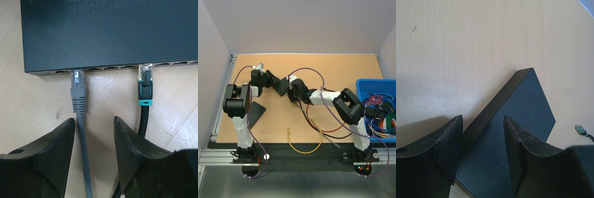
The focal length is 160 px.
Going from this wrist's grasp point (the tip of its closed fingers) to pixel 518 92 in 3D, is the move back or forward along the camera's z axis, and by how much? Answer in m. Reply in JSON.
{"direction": "forward", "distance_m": 0.039}

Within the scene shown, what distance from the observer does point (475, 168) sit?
142 millimetres

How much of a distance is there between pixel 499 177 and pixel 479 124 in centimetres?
5.8

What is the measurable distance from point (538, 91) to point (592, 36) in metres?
0.40

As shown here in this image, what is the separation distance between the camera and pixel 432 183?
0.07m

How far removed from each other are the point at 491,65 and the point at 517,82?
0.04 metres

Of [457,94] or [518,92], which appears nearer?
[457,94]

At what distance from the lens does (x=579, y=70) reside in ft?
1.32

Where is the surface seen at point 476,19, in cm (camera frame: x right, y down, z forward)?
(-2.0, -8.8, 17.8)

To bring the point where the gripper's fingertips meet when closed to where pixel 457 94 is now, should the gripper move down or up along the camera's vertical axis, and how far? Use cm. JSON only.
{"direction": "up", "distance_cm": 2.2}

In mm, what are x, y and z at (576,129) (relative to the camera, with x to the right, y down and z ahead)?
(186, 71, 373)

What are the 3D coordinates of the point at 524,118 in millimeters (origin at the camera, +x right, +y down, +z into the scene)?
(35, 24, 194)

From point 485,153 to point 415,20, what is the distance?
13.1cm

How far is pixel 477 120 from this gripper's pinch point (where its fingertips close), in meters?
0.02

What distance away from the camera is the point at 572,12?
1.258 ft

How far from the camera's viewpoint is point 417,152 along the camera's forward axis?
67 millimetres

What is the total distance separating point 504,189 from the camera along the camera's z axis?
166 mm

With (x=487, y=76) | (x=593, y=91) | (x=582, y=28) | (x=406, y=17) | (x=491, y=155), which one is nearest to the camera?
(x=406, y=17)

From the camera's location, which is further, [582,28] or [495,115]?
[582,28]

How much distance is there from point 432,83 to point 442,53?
0.03 meters

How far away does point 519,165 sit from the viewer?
0.08 metres

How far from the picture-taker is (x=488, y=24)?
0.19m

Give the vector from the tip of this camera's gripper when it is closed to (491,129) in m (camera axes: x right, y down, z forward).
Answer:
(0.008, 0.012, 0.009)

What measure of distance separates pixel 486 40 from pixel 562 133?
239mm

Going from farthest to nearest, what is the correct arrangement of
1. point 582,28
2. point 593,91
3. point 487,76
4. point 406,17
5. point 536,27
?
point 593,91, point 582,28, point 536,27, point 487,76, point 406,17

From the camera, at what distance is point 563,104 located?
1.079 feet
